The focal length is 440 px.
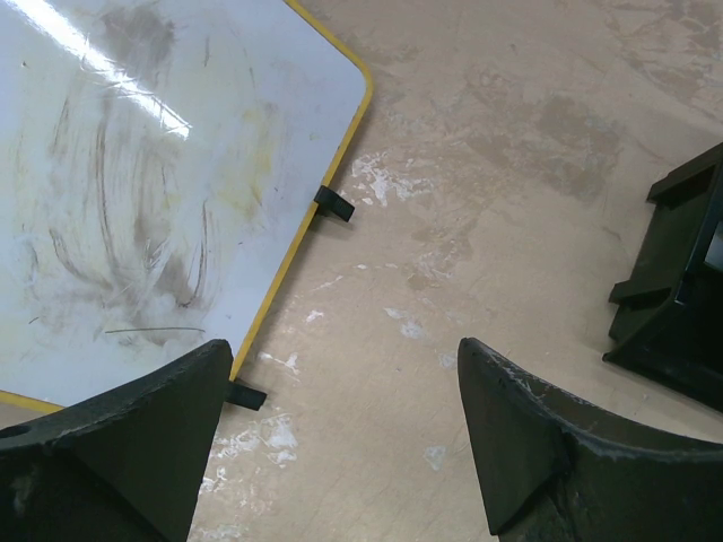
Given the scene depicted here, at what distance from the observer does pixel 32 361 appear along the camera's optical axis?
9.28 inches

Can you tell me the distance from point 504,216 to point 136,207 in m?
0.26

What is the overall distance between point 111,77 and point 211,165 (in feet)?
0.23

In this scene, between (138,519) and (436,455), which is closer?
(138,519)

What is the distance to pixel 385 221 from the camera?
0.34m

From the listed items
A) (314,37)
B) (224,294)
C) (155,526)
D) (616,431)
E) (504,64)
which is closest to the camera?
(616,431)

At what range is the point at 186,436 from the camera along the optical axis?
110mm

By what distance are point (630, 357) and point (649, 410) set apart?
6.4 centimetres

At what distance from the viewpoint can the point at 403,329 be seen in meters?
0.33

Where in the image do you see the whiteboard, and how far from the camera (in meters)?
(136, 169), 0.256 meters

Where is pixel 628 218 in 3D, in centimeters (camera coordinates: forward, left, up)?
(34.9, -20.9, 4.5)

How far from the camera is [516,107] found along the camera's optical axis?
364 millimetres

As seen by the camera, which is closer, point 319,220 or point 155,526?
point 155,526

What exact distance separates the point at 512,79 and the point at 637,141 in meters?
0.12

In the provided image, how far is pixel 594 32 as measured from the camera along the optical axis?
0.38m

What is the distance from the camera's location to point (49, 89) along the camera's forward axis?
232 millimetres

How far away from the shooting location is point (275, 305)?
331 mm

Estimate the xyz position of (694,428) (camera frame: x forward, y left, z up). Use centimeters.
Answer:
(32.0, -24.1, -11.3)
